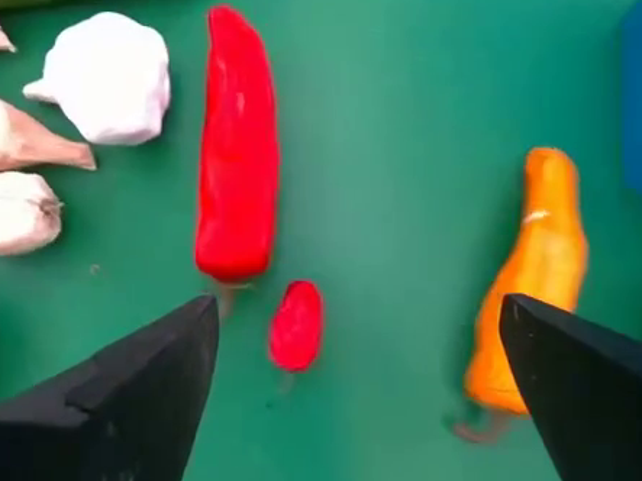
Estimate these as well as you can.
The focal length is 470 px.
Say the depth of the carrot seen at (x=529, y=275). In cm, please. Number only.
20.2
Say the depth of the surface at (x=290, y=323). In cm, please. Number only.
20.0
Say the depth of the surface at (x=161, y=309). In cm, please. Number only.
22.0
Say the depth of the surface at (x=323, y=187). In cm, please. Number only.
23.3
